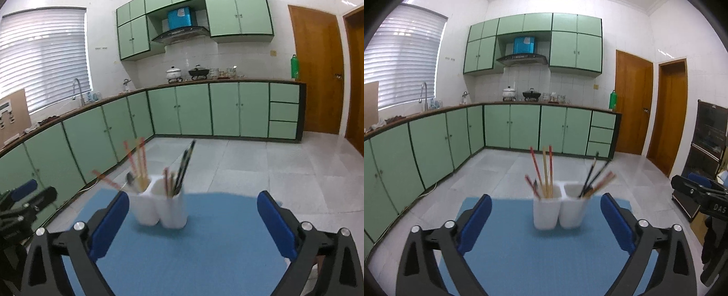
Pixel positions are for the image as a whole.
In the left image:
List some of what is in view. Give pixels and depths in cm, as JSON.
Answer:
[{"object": "blue mat", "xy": [205, 244], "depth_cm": 32.1}, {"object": "white two-compartment holder", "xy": [161, 210], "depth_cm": 34.8}]

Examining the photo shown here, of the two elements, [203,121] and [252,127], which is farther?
[203,121]

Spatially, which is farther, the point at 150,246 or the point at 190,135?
the point at 190,135

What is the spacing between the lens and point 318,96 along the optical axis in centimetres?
160.9

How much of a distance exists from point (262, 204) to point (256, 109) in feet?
6.108

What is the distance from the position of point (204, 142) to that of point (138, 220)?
1.719 m

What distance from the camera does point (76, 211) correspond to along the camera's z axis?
113.3 cm

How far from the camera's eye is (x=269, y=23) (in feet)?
3.969

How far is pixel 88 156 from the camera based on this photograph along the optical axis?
142.3 cm

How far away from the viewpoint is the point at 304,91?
1330 millimetres

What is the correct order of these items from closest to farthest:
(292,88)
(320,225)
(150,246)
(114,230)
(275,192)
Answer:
(114,230) < (150,246) < (320,225) < (275,192) < (292,88)

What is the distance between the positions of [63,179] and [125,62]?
2157 mm

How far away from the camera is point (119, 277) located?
25.2 cm

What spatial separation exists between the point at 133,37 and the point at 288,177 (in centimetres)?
274.8

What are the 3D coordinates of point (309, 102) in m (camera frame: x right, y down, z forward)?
(1.850, -0.675, 1.733)

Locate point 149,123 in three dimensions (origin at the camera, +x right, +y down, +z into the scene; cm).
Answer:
(-49.0, -36.5, 236.1)

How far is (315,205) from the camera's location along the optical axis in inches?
31.75

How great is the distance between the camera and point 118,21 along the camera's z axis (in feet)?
6.319
